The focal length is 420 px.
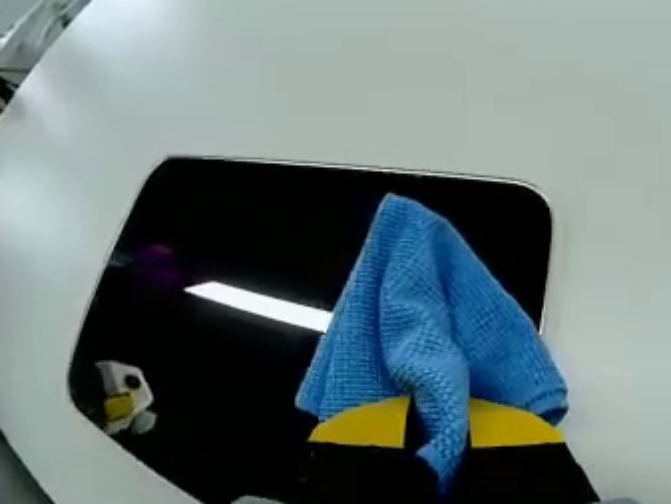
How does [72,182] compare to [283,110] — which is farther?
[72,182]

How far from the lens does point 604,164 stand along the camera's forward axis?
0.143 meters

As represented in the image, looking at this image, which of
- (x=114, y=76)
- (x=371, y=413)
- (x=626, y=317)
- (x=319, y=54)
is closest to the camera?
(x=371, y=413)

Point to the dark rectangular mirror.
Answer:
[231, 327]

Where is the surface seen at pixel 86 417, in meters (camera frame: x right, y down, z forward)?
(-0.137, 0.089, 0.185)

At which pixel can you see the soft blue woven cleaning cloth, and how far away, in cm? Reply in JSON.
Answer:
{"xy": [425, 319], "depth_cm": 10.1}

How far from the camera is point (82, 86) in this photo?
1.285ft

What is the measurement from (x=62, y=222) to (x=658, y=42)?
0.413 meters

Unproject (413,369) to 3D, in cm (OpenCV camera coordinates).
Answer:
(1.8, 2.8, 9.5)

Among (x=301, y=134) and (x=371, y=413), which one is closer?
(x=371, y=413)

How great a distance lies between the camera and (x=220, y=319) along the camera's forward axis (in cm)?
17.6

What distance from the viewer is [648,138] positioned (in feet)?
0.456

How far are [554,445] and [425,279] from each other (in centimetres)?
5.3

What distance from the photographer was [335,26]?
0.818 ft

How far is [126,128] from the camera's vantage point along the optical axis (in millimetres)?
293

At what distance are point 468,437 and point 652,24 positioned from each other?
240 mm

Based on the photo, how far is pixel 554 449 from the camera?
0.246 feet

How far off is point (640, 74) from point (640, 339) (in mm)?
135

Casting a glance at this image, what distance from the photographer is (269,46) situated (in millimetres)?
266
